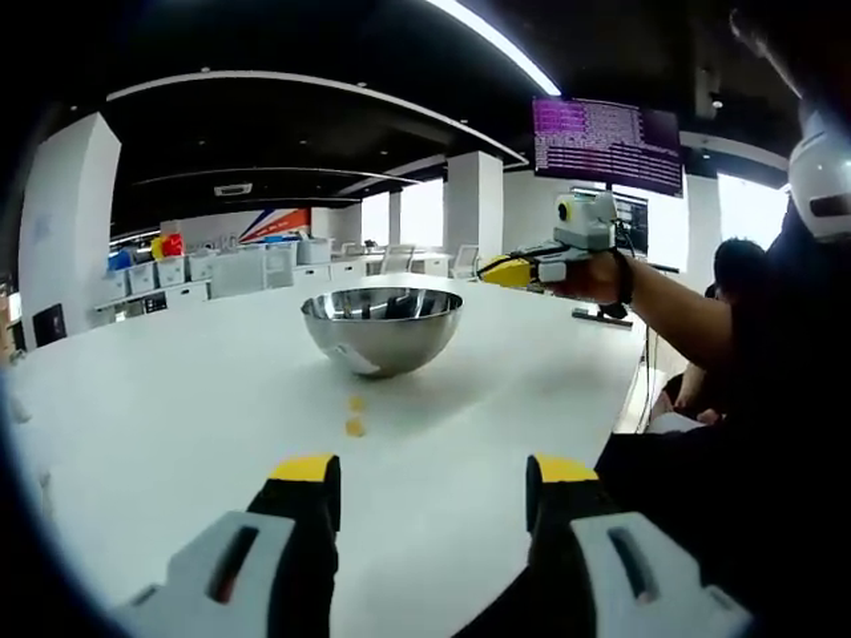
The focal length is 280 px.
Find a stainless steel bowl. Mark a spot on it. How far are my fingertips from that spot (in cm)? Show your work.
Where the fingertips would meet: pixel (430, 432), depth ≈ 12.4 cm
Stainless steel bowl: pixel (382, 328), depth ≈ 25.9 cm
Forward = object depth - fingertip depth = 25.9 - 12.4 = 13.5 cm
Right of the fingertips ≈ -4.7 cm
Down from the fingertips ≈ -4.6 cm
Straight-line distance = √(forward² + right² + down²) = √(13.5² + (-4.7)² + (-4.6)²) = 15.0 cm
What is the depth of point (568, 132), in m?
0.776
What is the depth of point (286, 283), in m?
1.328
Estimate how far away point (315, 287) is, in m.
1.049
